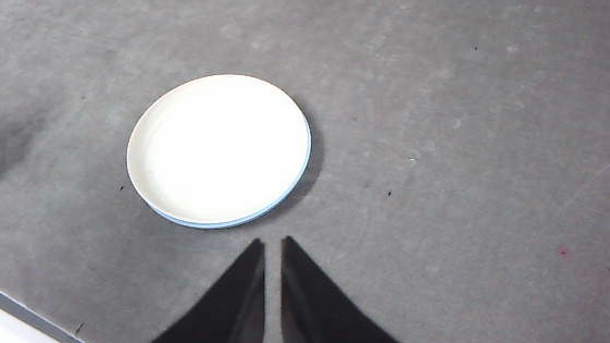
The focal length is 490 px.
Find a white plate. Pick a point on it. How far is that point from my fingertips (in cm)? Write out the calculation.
Where the fingertips would meet: pixel (274, 254), depth ≈ 12.3 cm
White plate: pixel (220, 148), depth ≈ 56.0 cm
Forward = object depth − fingertip depth = 56.0 − 12.3 = 43.7 cm
Right of the fingertips ≈ -5.9 cm
Down from the fingertips ≈ -1.6 cm
Total distance = √(forward² + right² + down²) = √(43.7² + (-5.9)² + (-1.6)²) = 44.1 cm
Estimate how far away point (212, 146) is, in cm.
56.5
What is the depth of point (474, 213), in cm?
47.2
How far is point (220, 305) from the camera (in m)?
0.088
